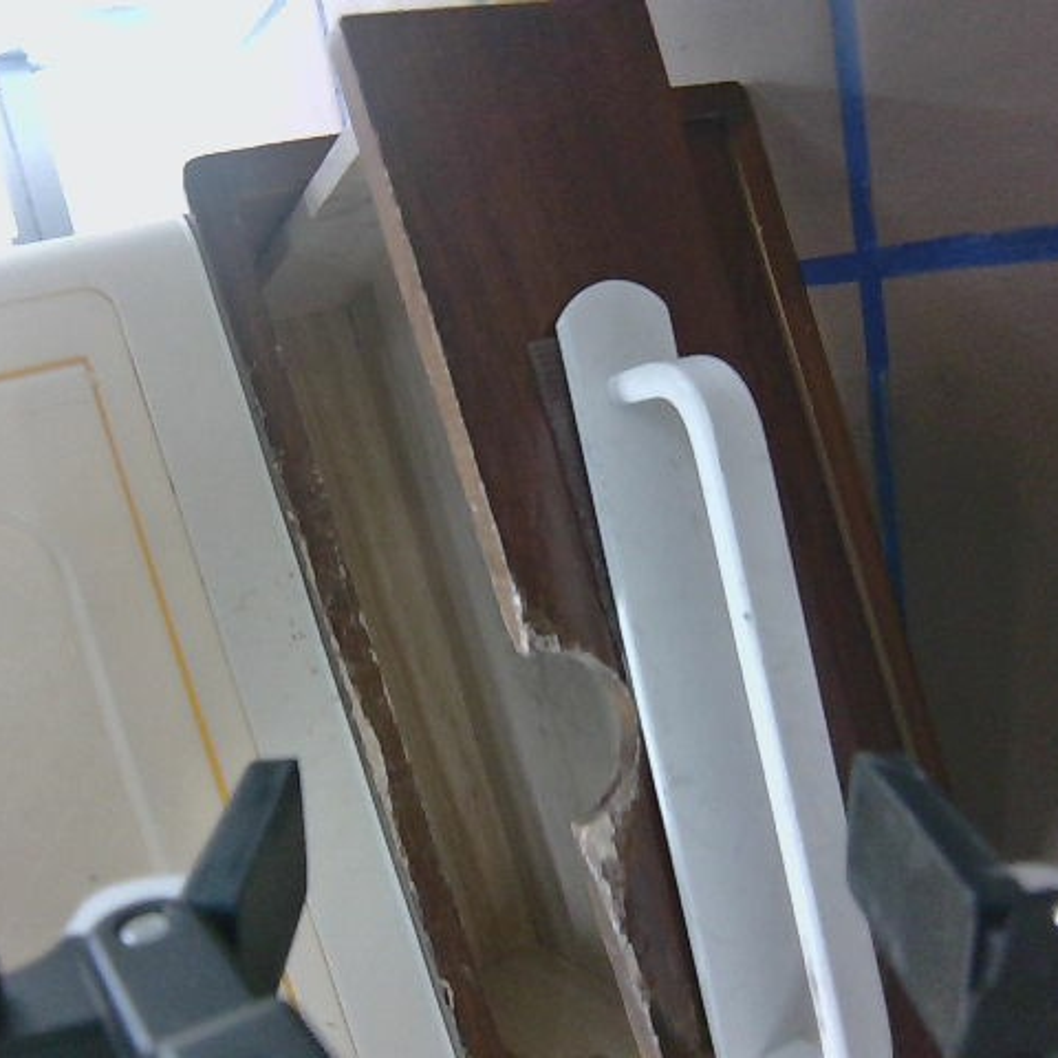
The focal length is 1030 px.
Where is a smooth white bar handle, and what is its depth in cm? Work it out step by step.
Position in the image: (686, 490)
Opposite edges: (636, 692), (810, 655)
Size in pixels = sqrt((810 - 636)^2 + (692 - 655)^2) = 178 px
Physical size: about 3.8 cm
Depth = focal length * physical size / size in pixels = 1030 * 3.8 / 178 = 22.0 cm
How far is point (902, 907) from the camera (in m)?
0.127
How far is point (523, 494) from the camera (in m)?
0.219
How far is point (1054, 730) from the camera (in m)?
0.338
